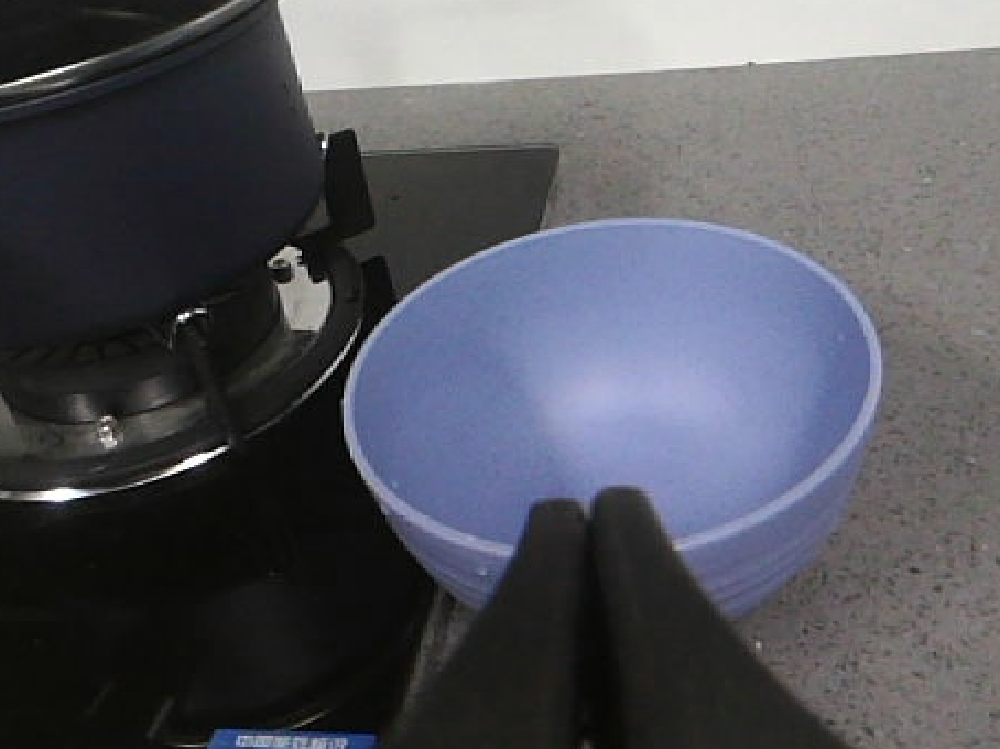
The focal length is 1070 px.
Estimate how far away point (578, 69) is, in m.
0.661
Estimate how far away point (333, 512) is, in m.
0.362
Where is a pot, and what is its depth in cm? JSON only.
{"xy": [102, 148], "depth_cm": 31.9}
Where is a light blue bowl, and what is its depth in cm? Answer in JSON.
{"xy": [679, 360], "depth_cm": 38.9}
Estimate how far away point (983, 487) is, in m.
0.347
